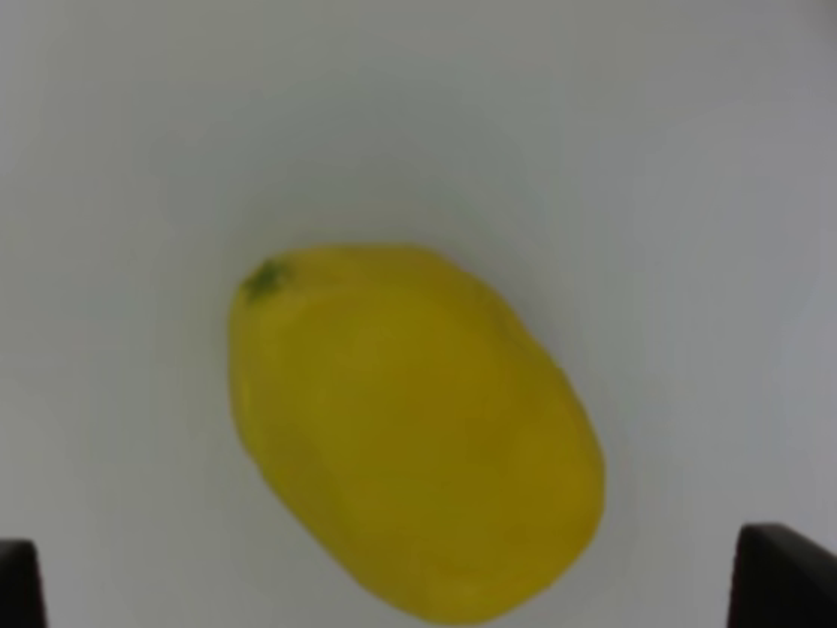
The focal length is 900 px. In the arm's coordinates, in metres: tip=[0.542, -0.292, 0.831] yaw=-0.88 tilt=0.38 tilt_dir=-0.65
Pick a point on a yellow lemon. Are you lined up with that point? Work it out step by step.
Yellow lemon: pixel (404, 411)
Spot straight below the gripper: (279, 436)
Error right in the picture ≈ 0.021 m
Error up in the picture ≈ 0.006 m
Picture right, in the arm's axes = (cos(yaw), sin(yaw)) = (cos(-0.88), sin(-0.88)) = (0.637, -0.771)
Picture up, in the arm's axes = (-sin(yaw), cos(yaw)) = (0.771, 0.637)
Move = error right × picture right + error up × picture up = 0.021 × (0.637, -0.771) + 0.006 × (0.771, 0.637) = (0.018, -0.012) m
Target = tip + move = (0.542, -0.292) + (0.018, -0.012) = (0.560, -0.304) m
Length of the move = √(0.018² + (-0.012)²) = 0.022 m
Lined up (within 0.02 m)? 0.022 ≥ 0.02, so no
